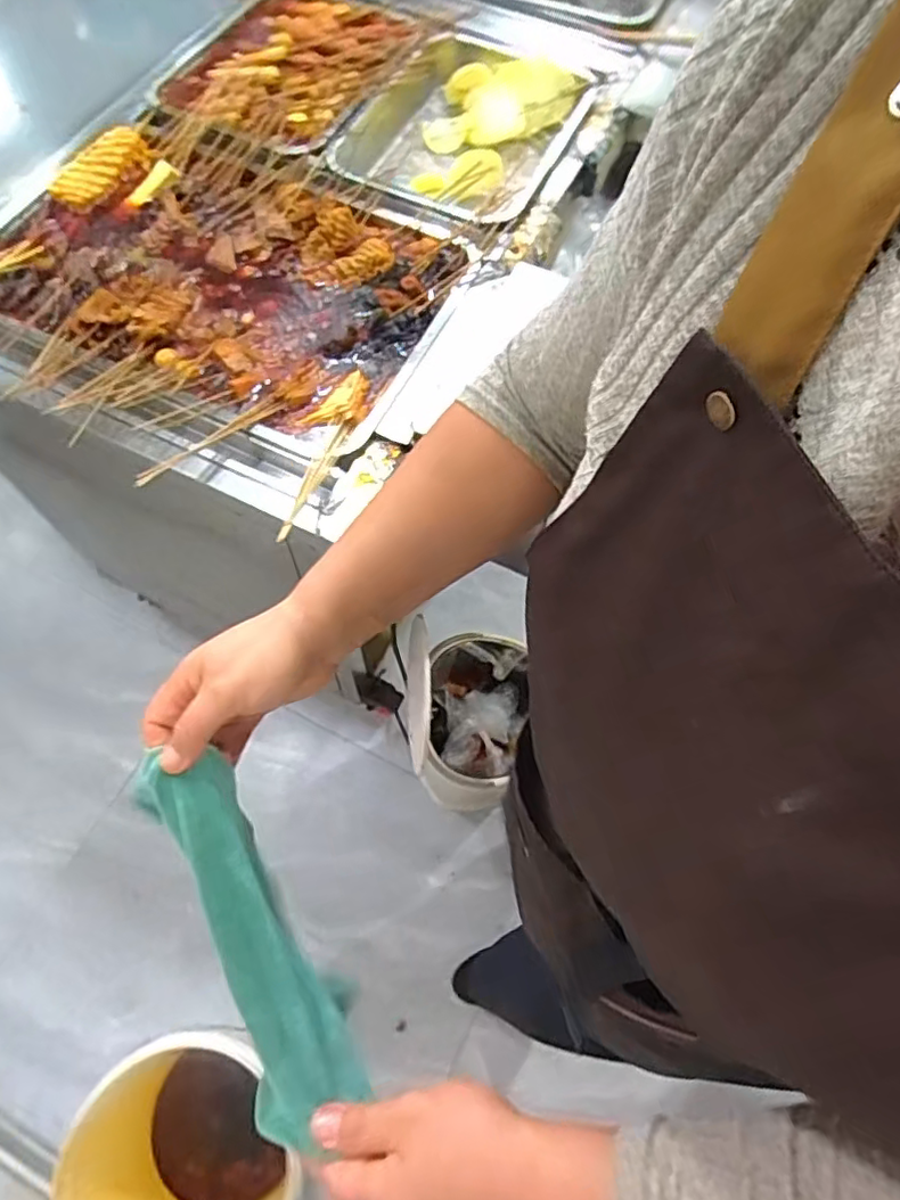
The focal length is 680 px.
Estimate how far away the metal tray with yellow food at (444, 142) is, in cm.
100.6
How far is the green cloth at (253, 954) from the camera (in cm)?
41.0
